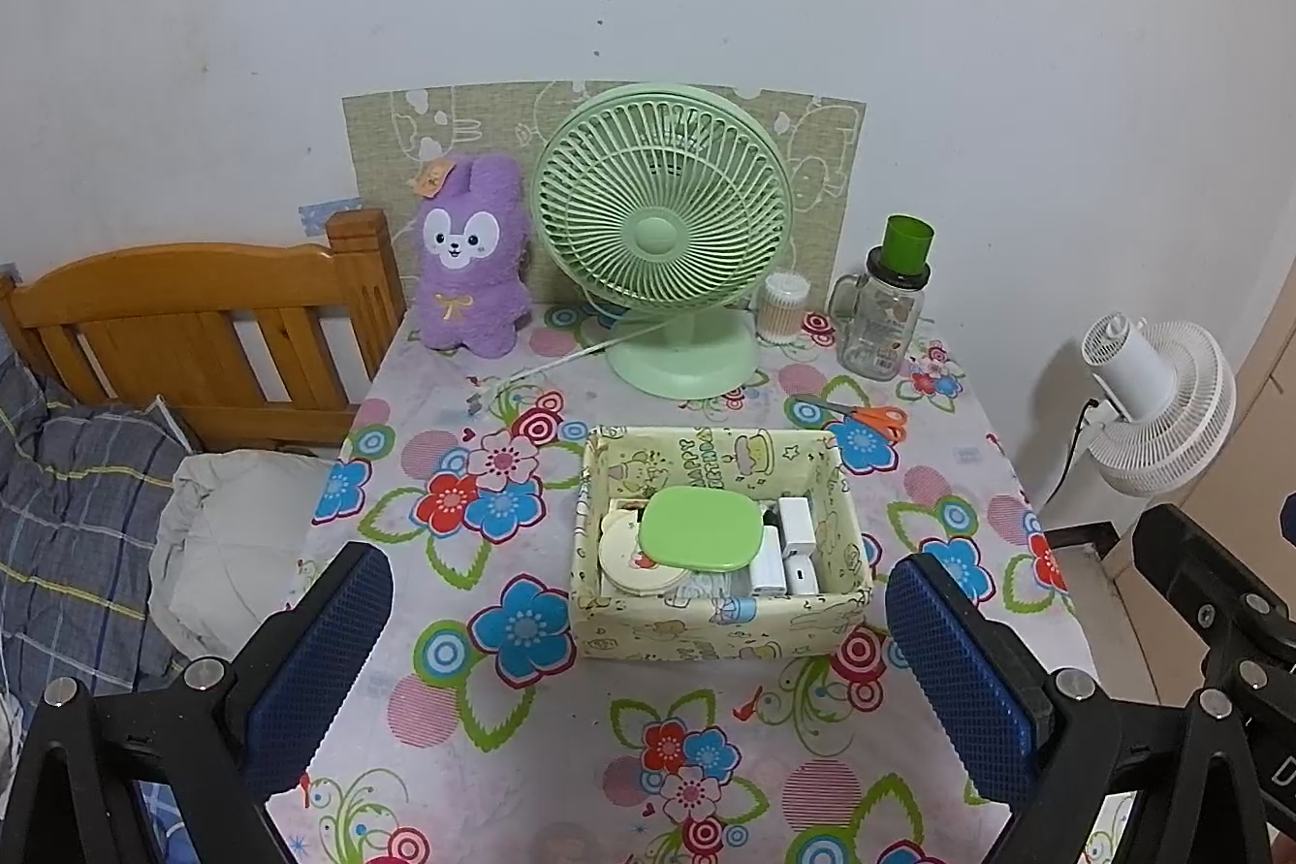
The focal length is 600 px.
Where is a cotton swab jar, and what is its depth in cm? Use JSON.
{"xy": [786, 307], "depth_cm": 67.4}
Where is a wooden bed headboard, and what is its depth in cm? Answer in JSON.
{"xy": [193, 330], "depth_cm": 73.4}
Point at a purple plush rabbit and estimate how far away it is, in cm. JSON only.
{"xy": [472, 261], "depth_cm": 61.7}
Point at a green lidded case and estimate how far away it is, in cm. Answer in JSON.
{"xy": [697, 528], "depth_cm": 43.6}
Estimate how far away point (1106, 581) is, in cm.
117.4
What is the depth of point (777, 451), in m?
0.467
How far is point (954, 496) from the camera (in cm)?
52.8
